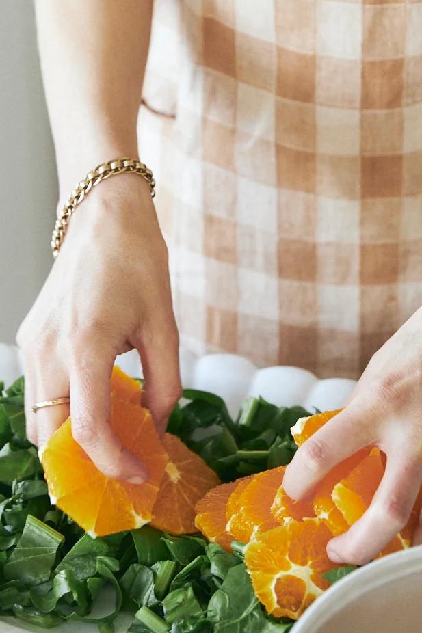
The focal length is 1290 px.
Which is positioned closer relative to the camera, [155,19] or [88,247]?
[88,247]

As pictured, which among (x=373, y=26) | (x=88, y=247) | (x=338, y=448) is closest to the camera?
(x=338, y=448)

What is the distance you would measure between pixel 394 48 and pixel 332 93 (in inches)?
2.8

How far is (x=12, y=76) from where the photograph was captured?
2.00 meters

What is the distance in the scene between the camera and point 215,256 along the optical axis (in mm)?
1255

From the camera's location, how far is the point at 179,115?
1.24 meters

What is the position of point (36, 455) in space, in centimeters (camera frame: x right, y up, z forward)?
(-12, -9, 90)

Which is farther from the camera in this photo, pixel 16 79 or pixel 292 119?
pixel 16 79

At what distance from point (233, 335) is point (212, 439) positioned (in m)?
0.34

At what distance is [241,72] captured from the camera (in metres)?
1.17

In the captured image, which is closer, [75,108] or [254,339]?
[75,108]

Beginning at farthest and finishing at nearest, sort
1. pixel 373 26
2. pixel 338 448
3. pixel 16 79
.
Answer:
pixel 16 79, pixel 373 26, pixel 338 448

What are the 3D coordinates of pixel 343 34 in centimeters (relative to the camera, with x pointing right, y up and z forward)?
(12, 25, 111)

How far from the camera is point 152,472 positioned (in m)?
0.84

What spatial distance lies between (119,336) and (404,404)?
22cm

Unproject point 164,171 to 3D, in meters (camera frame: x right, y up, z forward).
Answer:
(-0.05, 0.15, 1.31)

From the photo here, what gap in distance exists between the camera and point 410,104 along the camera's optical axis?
113cm

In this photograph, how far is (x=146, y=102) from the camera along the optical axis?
1.31m

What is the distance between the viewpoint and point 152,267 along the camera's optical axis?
0.91m

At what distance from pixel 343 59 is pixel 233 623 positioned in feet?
1.81

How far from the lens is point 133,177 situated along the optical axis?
3.15 feet

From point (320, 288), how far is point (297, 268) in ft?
0.09

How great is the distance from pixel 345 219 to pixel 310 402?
25 centimetres
